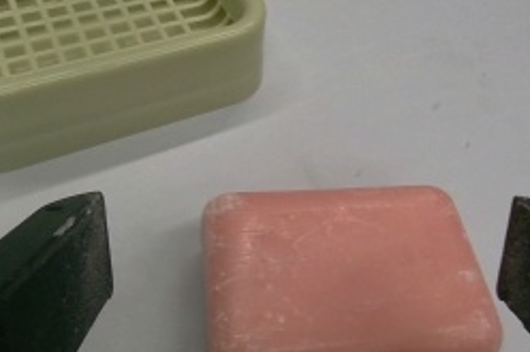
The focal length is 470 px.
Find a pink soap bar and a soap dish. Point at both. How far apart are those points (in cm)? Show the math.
Pink soap bar: at (351, 297), depth ≈ 11.7 cm
Soap dish: at (78, 39), depth ≈ 17.9 cm
Difference in the image plane ≈ 12.7 cm
Depth difference = 17.9 - 11.7 = 6.2 cm
Total distance = √(difference in the image plane² + depth difference²) = √(12.7² + 6.2²) = 14.1 cm
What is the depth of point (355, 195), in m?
0.134
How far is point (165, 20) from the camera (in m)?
0.192
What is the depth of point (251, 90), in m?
0.188
